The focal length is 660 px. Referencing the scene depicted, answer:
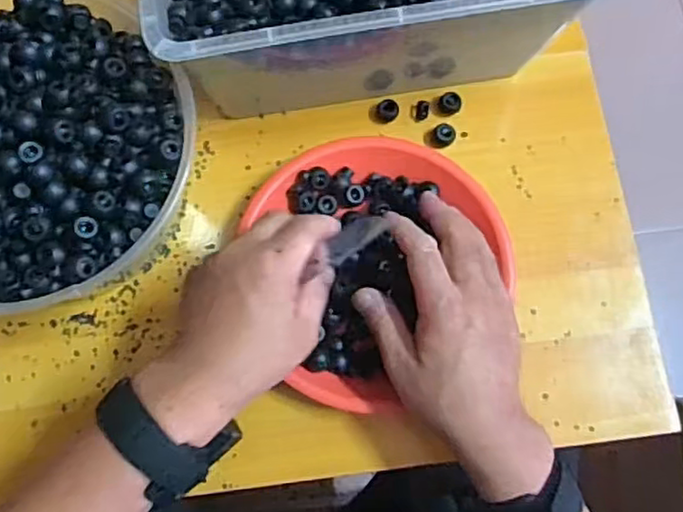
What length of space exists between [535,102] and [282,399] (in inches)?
11.83

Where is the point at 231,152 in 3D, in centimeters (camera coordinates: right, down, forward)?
(-8.7, -8.2, 51.5)

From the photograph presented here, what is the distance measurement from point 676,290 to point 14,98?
932mm

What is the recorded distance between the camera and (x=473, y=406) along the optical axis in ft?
1.311

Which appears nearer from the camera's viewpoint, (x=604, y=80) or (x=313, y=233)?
(x=313, y=233)

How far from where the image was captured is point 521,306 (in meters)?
0.497

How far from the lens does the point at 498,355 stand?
1.372 ft

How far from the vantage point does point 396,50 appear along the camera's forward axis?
523mm

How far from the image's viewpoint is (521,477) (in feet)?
1.281

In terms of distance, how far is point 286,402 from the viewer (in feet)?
1.547

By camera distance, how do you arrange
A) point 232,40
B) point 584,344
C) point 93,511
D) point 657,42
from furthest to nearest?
point 657,42, point 584,344, point 232,40, point 93,511

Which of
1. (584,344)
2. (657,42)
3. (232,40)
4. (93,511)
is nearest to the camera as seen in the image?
(93,511)

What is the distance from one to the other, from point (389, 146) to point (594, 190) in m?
0.162

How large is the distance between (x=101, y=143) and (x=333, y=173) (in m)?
0.169

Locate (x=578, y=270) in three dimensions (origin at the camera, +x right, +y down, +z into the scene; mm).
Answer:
(177, 11, 506)

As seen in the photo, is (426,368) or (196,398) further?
(426,368)

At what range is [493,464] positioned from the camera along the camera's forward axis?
39.4 cm

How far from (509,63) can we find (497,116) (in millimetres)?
40

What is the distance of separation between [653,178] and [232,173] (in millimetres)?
866

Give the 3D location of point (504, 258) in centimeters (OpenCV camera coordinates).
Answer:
(11.5, 0.2, 47.8)

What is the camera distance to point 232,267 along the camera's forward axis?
0.383 m

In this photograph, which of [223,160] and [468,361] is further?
[223,160]

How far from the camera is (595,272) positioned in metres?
0.505
